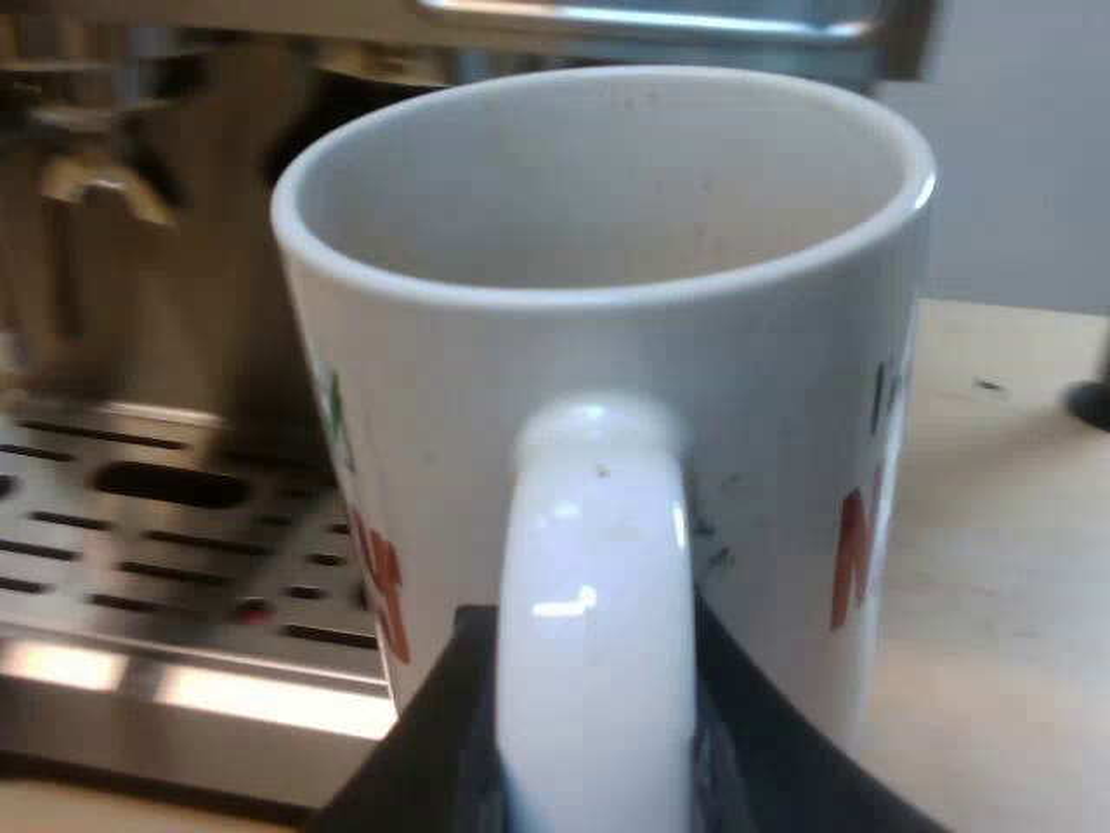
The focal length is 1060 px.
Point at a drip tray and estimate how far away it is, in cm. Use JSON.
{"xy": [186, 623], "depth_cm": 31.6}
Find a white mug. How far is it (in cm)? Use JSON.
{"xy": [602, 302], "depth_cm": 11.0}
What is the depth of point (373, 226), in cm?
15.7
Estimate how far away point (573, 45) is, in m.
0.207
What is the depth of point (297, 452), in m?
0.381
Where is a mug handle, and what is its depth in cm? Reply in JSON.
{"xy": [595, 620], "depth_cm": 8.8}
